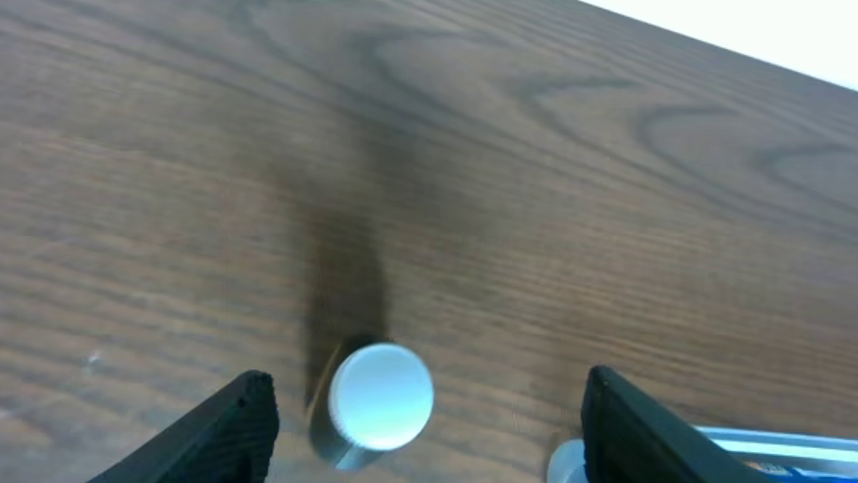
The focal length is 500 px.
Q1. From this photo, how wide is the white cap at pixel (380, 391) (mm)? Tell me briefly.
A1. Side to side, the width of the white cap at pixel (380, 391) is about 30 mm.

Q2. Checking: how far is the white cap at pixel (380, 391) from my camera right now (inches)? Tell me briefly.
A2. The estimated depth of the white cap at pixel (380, 391) from the camera is 5.7 in.

